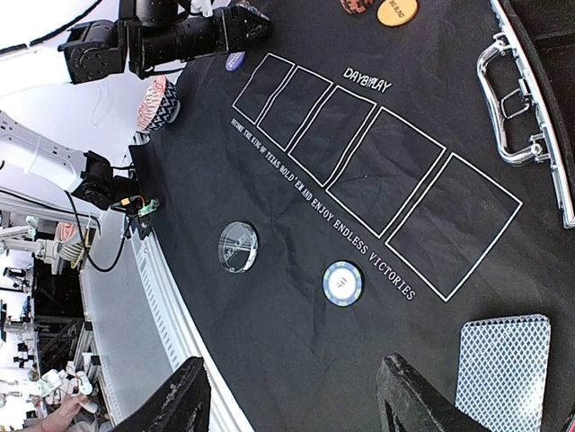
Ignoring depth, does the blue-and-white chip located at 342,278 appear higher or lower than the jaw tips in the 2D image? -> higher
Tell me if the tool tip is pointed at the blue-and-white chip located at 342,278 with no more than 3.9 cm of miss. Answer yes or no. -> no
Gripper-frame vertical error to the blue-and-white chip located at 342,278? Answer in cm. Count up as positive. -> -7.7
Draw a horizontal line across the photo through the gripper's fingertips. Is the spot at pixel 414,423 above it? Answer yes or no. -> no
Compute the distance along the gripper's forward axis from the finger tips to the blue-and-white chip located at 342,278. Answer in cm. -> 15.4
